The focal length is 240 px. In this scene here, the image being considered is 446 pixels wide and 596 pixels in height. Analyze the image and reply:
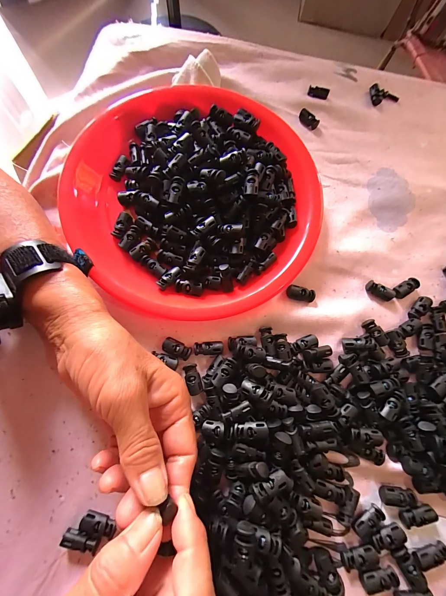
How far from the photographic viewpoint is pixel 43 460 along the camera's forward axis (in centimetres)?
20.2

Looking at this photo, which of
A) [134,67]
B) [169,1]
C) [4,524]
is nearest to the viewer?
[4,524]

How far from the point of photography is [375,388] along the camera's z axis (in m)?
0.22

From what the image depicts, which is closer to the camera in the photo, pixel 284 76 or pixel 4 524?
pixel 4 524

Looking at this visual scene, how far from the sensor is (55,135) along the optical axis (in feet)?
0.90

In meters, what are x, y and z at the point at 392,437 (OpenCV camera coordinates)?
(0.153, 0.126, 0.219)

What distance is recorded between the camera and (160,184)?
24.3cm

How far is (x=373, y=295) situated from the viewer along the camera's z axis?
0.846 ft

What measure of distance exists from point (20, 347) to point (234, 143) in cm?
28.7

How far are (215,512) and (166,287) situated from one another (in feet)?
0.62

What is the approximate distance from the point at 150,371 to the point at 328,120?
1.211ft

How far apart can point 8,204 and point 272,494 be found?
0.31 meters

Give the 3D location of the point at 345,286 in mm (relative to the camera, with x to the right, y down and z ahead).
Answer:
(132, -12, 260)

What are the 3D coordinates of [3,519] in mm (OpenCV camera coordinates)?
(-173, 174, 190)

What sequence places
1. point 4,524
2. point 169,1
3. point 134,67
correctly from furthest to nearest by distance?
point 169,1, point 134,67, point 4,524

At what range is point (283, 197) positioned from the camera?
25.4 centimetres

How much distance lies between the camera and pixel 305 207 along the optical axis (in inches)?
10.08

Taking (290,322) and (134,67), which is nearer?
(290,322)

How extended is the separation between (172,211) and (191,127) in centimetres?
9.1

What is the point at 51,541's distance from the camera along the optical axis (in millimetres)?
188

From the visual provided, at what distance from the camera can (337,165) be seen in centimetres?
30.3

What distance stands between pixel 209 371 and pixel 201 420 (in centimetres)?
4.2

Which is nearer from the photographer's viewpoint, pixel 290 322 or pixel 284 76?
pixel 290 322
